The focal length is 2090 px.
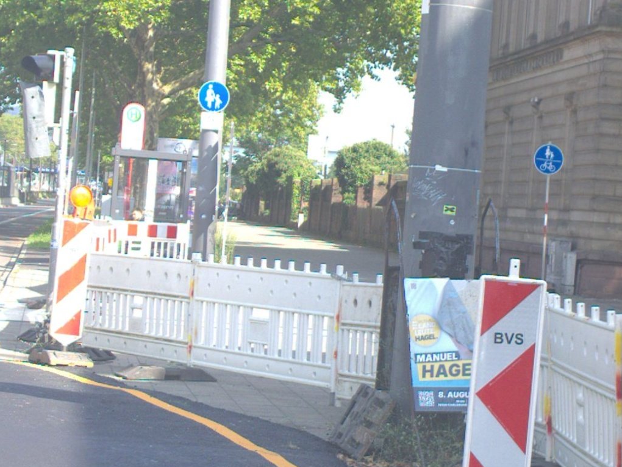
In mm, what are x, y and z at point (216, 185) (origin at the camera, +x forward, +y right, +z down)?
(40064, -1803, -909)

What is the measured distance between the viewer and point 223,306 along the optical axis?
18.1 meters

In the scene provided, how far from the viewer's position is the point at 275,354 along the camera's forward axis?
1740 centimetres

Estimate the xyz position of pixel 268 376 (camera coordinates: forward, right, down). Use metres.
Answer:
(18.97, -0.39, 1.29)

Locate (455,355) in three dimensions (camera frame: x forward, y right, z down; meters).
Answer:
(12.75, 0.88, 0.74)

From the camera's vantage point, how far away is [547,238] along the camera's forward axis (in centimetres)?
4753

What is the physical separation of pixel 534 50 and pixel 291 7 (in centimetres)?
1369

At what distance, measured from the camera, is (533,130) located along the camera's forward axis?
50.2m

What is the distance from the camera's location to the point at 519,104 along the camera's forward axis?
5224 centimetres

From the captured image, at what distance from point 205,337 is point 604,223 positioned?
2460cm

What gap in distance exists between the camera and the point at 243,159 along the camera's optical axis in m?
39.3

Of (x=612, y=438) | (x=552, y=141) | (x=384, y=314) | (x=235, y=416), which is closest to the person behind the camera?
(x=612, y=438)

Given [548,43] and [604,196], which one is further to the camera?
[548,43]

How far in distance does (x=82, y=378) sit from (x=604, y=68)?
27746 mm

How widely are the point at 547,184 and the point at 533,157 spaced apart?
164 centimetres

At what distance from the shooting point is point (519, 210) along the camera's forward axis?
2018 inches

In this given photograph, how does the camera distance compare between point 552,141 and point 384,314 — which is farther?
point 552,141

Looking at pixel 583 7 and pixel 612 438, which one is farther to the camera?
pixel 583 7

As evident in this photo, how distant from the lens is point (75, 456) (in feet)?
37.6

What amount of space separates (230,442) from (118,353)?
7530 millimetres

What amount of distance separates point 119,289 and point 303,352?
3273 millimetres

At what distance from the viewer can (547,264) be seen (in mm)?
47154

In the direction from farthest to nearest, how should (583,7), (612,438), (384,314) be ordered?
1. (583,7)
2. (384,314)
3. (612,438)
